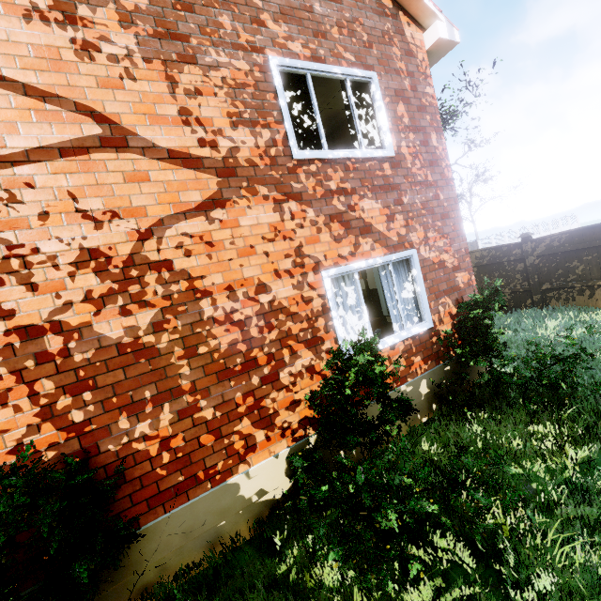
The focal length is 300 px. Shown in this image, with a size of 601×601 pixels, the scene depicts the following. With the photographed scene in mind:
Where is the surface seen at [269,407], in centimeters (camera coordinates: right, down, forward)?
(-40, 135, 379)

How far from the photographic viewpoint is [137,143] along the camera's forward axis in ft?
10.8

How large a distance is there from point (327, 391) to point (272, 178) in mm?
2800

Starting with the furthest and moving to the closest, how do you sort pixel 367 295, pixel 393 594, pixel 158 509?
pixel 367 295 > pixel 158 509 > pixel 393 594

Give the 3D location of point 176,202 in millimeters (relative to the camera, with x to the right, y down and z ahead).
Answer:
(-1418, -1119, 3426)

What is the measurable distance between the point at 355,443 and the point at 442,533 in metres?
1.15

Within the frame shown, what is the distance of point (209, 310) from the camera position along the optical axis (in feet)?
11.6

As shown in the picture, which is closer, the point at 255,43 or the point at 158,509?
the point at 158,509

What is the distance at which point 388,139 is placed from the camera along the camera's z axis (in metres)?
5.06

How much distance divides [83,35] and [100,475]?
4.46 m

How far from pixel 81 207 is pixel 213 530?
375cm

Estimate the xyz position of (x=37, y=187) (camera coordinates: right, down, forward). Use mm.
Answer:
(-2496, -1072, 2848)

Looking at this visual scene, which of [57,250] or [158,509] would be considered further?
[158,509]

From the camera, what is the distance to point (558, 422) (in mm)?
4145

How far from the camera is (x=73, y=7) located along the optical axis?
308cm

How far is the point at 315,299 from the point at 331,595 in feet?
9.88

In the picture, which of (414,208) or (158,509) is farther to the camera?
(414,208)

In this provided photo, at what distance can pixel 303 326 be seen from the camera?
4.10 m

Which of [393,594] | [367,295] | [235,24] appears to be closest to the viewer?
[393,594]

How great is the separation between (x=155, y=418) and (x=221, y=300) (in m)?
1.45

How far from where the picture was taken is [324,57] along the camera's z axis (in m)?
4.55

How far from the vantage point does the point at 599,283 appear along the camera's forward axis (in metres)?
7.95

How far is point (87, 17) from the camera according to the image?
3131 mm
